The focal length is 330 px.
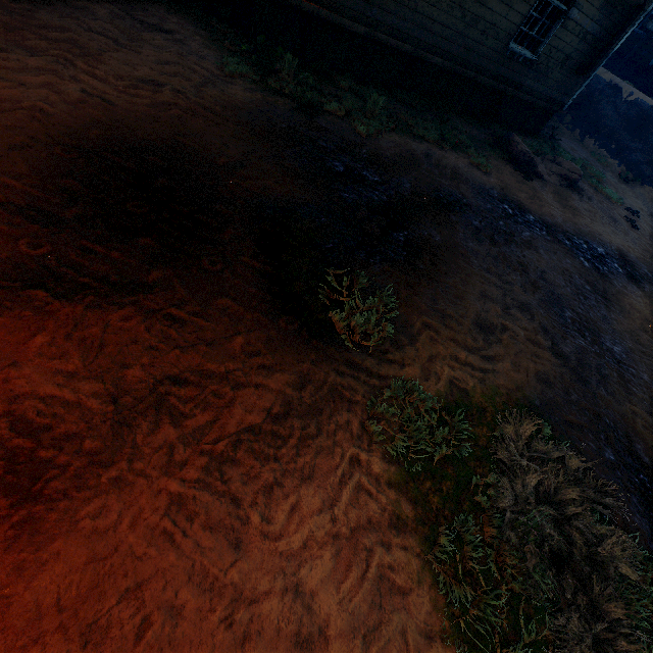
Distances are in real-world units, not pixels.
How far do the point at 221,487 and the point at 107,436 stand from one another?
0.82m

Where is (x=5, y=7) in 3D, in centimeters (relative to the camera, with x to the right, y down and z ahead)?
(-446, -444, 454)

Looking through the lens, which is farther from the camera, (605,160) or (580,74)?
(605,160)

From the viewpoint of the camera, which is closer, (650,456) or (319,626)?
(319,626)

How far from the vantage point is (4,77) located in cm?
372

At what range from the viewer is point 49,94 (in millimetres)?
3842

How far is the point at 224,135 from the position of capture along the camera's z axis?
186 inches

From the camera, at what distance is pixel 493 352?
4074 mm

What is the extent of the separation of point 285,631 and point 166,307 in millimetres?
2441

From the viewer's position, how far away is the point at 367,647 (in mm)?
2020

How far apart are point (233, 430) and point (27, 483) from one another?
1.18 m

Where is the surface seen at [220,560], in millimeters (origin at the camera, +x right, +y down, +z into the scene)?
(-642, 1425, 1986)

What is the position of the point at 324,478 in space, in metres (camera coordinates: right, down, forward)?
(-0.01, 1.17, 2.52)

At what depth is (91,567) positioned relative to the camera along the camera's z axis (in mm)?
1790

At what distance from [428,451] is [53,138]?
499 centimetres

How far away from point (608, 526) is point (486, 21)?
11408 millimetres

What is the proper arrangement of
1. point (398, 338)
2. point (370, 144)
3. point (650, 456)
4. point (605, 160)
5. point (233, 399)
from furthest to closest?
point (605, 160), point (370, 144), point (650, 456), point (398, 338), point (233, 399)

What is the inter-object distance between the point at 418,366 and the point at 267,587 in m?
2.35

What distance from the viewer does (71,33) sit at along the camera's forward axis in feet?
15.6

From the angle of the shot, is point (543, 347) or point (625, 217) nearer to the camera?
point (543, 347)

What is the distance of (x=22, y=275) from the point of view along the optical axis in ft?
8.37

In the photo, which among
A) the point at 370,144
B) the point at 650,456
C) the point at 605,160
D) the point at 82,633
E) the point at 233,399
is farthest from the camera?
the point at 605,160

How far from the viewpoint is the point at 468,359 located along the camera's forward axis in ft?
12.6
